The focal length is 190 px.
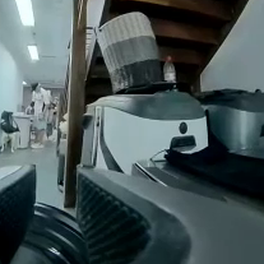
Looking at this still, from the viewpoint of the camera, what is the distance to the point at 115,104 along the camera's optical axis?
973 mm

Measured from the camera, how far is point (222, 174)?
473 mm

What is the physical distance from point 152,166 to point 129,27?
2.563ft

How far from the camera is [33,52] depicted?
3423 mm

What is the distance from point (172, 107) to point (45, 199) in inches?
69.41

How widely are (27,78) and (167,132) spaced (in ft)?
12.131

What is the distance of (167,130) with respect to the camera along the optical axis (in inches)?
35.49

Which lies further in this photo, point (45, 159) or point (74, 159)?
point (45, 159)

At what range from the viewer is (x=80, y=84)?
5.846ft

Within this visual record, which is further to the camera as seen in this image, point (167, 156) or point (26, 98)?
point (26, 98)

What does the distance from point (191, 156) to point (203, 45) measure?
1674 mm

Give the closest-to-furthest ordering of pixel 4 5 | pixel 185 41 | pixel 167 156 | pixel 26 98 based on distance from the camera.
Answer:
pixel 167 156 → pixel 185 41 → pixel 4 5 → pixel 26 98

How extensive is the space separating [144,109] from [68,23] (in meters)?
2.911

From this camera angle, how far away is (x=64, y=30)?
313.2cm

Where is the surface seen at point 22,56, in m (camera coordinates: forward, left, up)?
(3.381, 2.262, 1.525)

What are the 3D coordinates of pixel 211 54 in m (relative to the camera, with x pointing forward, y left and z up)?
(1.966, -0.857, 0.740)

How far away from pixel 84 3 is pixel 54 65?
2.598 metres

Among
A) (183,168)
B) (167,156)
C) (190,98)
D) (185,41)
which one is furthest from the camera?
(185,41)

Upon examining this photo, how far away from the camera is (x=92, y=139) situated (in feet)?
3.684

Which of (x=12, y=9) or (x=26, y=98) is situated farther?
(x=26, y=98)

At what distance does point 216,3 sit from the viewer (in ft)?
4.964

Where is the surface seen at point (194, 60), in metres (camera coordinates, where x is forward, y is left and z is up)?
(2.004, -0.682, 0.696)

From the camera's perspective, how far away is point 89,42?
5.758 ft
